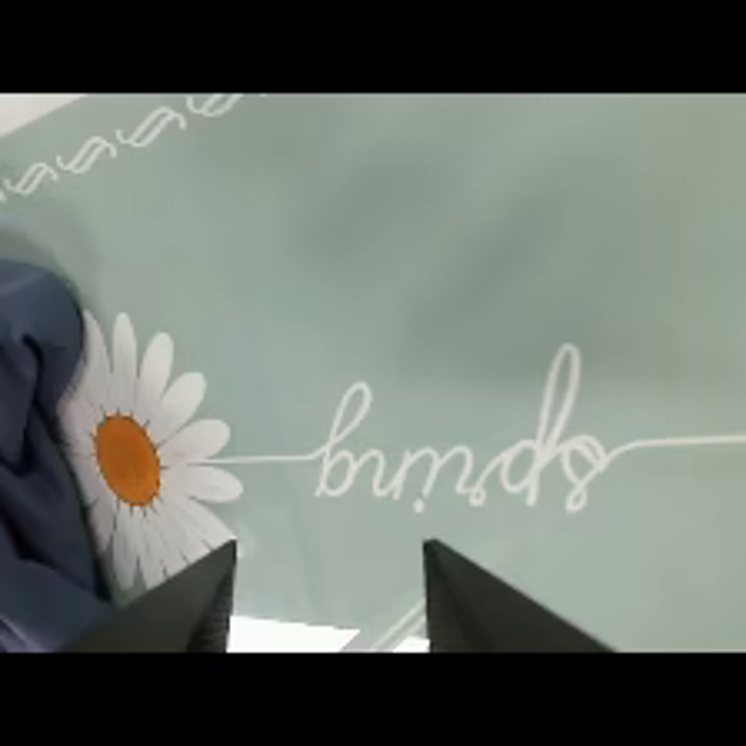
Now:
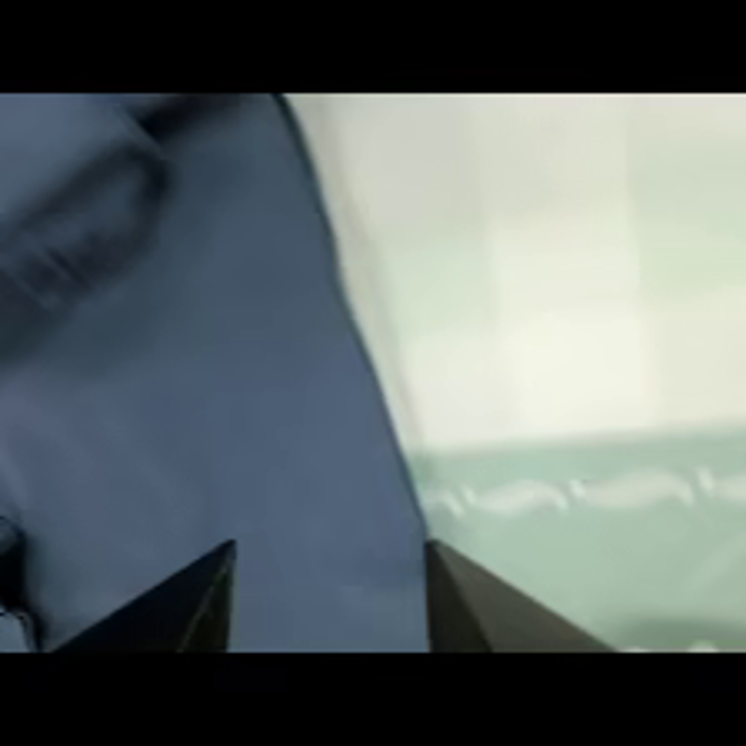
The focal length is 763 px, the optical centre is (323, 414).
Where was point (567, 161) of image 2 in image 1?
out of view
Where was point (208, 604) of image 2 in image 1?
on the gripper
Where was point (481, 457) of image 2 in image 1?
out of view
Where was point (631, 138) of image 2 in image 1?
out of view
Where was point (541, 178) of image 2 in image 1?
out of view
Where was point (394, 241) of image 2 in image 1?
out of view
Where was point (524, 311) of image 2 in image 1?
out of view
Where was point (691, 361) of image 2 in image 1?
out of view
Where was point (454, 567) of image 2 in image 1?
on the gripper
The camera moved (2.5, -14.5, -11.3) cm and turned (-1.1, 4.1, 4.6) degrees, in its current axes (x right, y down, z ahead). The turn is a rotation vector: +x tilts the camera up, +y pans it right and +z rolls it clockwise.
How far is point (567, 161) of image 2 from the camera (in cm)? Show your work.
Same point in image 1: out of view, so can't triangulate
Depth: about 21.2 cm
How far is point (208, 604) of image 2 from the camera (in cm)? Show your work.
Same point in image 1: it moves with the camera, so can't triangulate
Depth: about 16.1 cm
